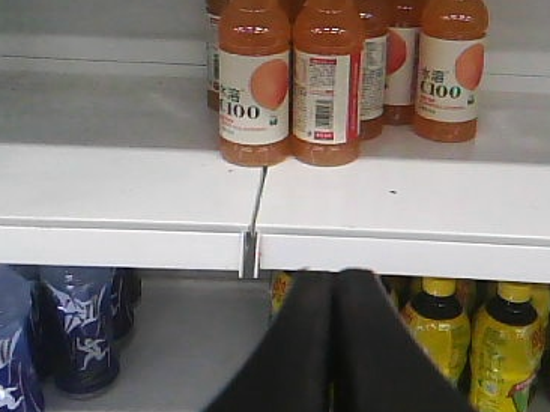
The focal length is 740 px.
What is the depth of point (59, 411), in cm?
78.5
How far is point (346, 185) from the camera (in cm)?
63.9
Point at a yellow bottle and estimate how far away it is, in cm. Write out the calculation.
Position in the image: (505, 346)
Opposite edges: (471, 358), (539, 366)
Apparent size = sqrt((539 - 471)^2 + (366 - 358)^2) = 68 px
Real size ≈ 6.1 cm
Distance = focal length * real size / apparent size = 740 * 6.1 / 68 = 66.4 cm
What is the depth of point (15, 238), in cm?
56.4
